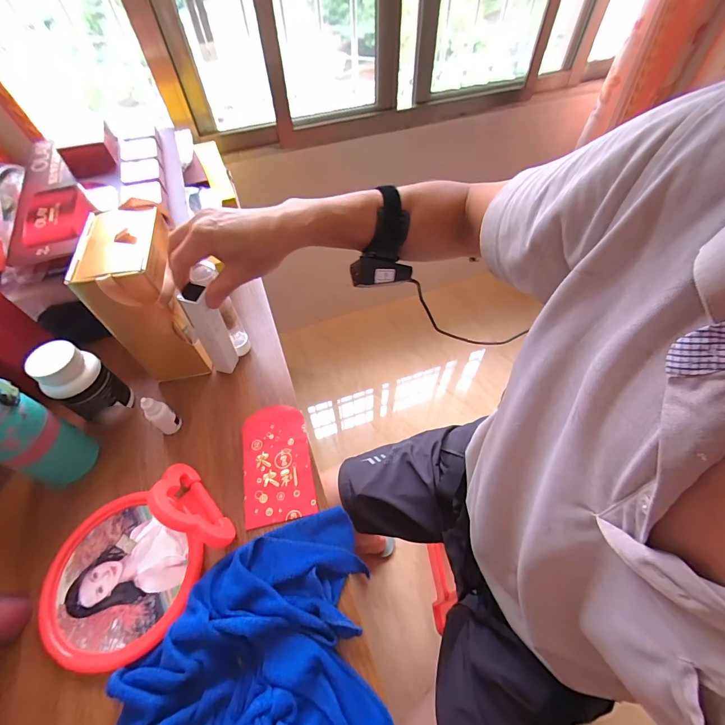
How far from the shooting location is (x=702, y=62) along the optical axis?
0.961m

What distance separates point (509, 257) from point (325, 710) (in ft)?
1.373

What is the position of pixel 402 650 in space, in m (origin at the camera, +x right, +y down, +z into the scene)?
(0.098, 0.712, 0.873)

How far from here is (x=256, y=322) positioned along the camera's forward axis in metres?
0.559

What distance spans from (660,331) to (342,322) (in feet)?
4.139

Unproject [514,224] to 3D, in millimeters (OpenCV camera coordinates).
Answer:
(130, -118, 303)

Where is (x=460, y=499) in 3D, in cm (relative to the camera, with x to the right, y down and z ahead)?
(15.4, 21.4, 55.1)

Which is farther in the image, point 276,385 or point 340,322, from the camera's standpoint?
point 340,322

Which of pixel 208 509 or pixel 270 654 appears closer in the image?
pixel 270 654

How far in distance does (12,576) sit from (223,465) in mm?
225

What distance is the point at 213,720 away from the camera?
0.296m

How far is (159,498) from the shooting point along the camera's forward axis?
1.123ft

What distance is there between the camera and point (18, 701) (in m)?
0.305

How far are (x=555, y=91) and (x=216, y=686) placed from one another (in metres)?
1.573

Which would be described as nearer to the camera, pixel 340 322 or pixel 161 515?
pixel 161 515

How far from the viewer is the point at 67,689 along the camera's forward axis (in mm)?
309

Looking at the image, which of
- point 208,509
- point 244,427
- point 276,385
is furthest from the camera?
point 276,385

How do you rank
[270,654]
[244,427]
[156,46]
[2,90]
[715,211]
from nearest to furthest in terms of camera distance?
[715,211]
[270,654]
[244,427]
[2,90]
[156,46]

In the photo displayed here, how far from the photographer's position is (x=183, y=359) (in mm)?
467

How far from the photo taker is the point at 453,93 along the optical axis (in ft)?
3.253

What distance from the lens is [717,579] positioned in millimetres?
182

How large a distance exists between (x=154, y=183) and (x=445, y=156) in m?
1.114

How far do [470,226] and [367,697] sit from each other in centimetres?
46.1
